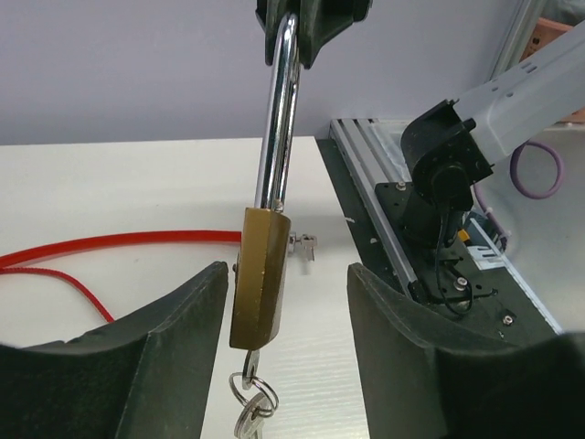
**Depth to the surface at x=290, y=311, please. Give it in centimeters. Just the number.**
34.8

**Estimate, in the real 3D scene, the distance from the surface at x=167, y=412 to the surface at x=563, y=323. Give it in centimeters. Just the number.**
41.2

**Does the camera see the surface at x=501, y=25 from a shorter distance than the surface at x=158, y=406?**
no

**Looking at this photo, what's the depth of the surface at x=167, y=412? Give it in centimeters. Just the number.**
7.9

**How far does the camera sit from the surface at x=472, y=262? Give it in centimeters. Just the number.**
39.8

**Please compute the straight-line distance between the surface at x=290, y=311 and the surface at x=501, y=25. Give it in centimeters. Just the number.**
60.7

**What is the true 3D distance from the surface at x=419, y=250 to the surface at x=158, y=406? Give it in centimeters. Just the number.**
37.6

